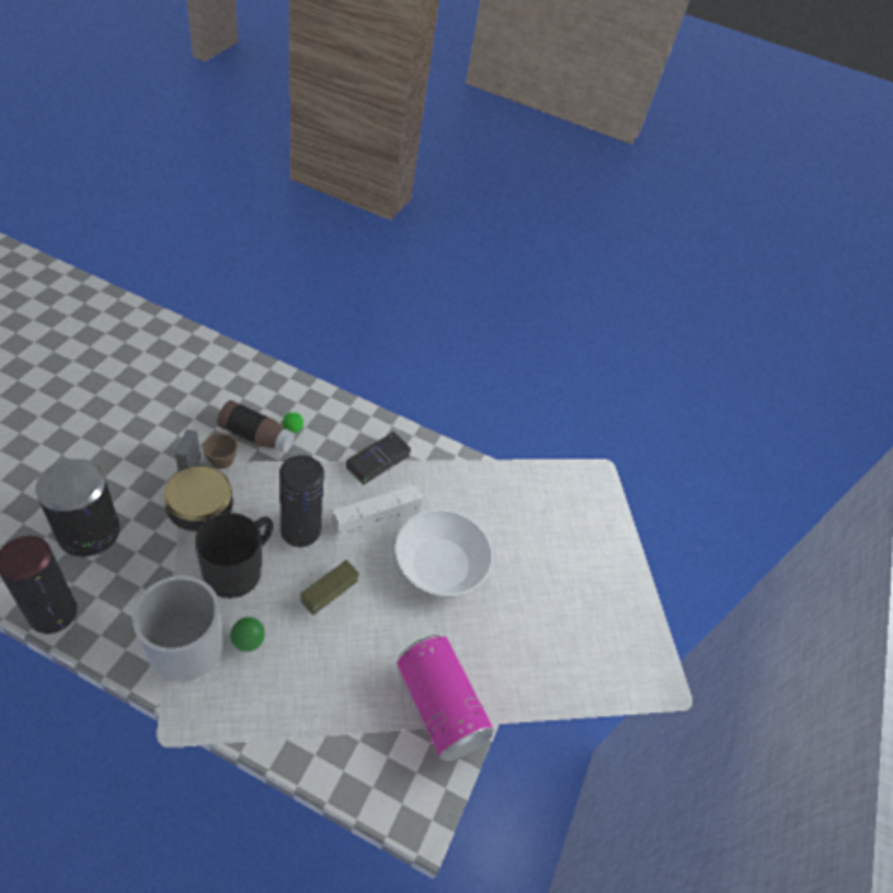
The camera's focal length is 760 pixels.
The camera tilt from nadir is 40°.
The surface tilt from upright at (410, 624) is 90°.
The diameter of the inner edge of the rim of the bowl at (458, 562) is 4.8in.
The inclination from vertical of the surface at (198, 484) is 90°.
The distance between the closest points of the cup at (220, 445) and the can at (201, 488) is 0.5in.
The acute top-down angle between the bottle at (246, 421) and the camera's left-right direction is 24°.
